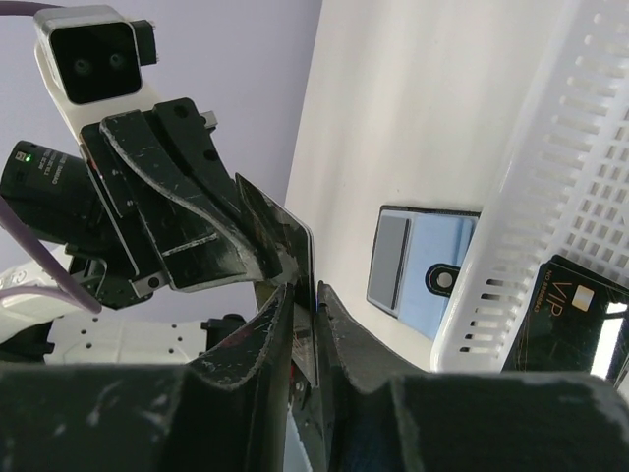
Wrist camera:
1. Estimate depth: pixel <415, 49>. Report lengths in centimetres.
39.1 cm
2. Tell me whether pixel <227, 213> is closer to the camera than pixel <290, 79>. Yes or no?
yes
3. Measured from the camera, is pixel <28, 298> farther than pixel <566, 32>? Yes or no?
yes
4. Work out how far pixel <566, 32> is from pixel <524, 69>. Report lengths in centimetres.
6.8 cm
